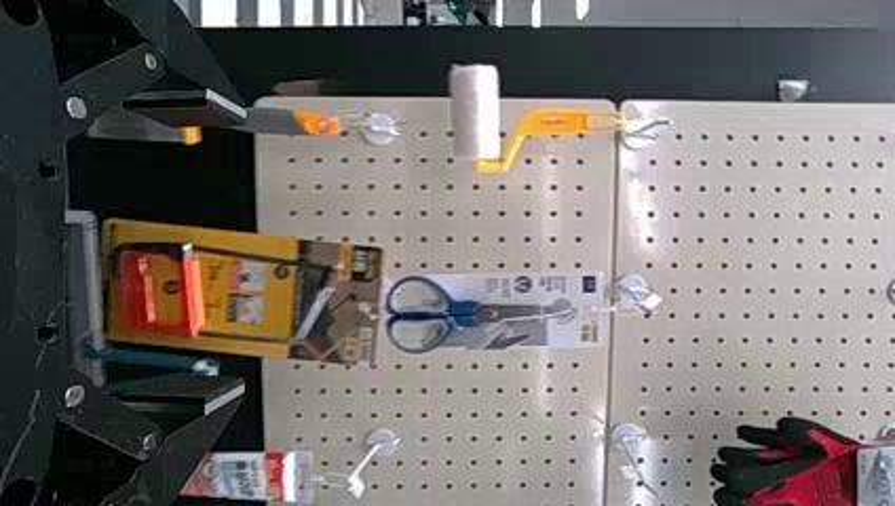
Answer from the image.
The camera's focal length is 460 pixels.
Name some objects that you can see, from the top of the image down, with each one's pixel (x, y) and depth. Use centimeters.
- white paint roller: [475, 89], 39.3 cm
- metal pegboard hook: [374, 127], 49.3 cm
- metal pegboard hook: [638, 133], 50.2 cm
- beige pegboard: [763, 230], 51.5 cm
- yellow packaged hacksaw: [167, 285], 44.0 cm
- metal pegboard hook: [634, 292], 51.4 cm
- blue-handled scissors: [425, 315], 43.5 cm
- beige pegboard: [505, 426], 52.7 cm
- metal pegboard hook: [625, 439], 52.7 cm
- metal pegboard hook: [383, 441], 52.1 cm
- red black glove: [798, 462], 43.2 cm
- red white tube: [264, 475], 43.5 cm

